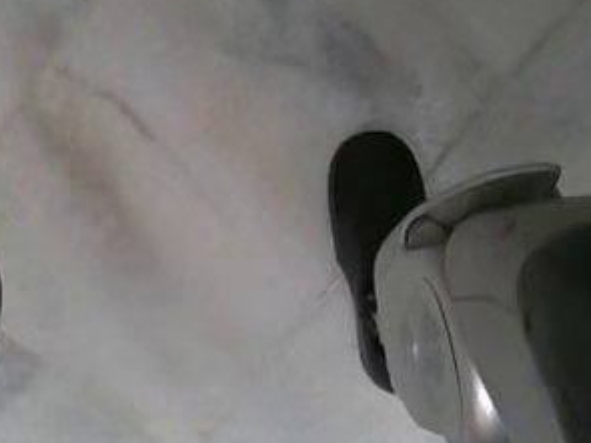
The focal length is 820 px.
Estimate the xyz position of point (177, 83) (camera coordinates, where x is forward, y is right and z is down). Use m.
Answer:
(0.592, -0.087, -0.101)

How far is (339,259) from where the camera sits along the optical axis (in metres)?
0.605

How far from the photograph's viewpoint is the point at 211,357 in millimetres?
612

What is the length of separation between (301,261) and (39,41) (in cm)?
25.3

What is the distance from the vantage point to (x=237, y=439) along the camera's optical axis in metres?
0.619

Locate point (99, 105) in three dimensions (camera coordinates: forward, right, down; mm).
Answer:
(593, -145, -86)

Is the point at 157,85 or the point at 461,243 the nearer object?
the point at 461,243

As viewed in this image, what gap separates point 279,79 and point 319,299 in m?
0.164

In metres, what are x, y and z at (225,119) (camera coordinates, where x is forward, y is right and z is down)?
(0.595, -0.052, -0.075)

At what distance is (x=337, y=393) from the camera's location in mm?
616

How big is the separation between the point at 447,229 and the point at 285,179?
28.7 centimetres

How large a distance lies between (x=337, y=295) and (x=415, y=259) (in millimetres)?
283

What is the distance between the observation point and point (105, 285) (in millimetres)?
607

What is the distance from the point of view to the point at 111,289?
23.90 inches

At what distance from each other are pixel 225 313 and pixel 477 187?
0.321 m

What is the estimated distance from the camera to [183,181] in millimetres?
600

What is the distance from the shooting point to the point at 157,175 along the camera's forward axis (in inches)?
23.59

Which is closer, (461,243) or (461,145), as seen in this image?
(461,243)

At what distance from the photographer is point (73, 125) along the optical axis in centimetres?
59.4

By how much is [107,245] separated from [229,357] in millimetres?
125

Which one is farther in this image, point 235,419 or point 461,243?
point 235,419
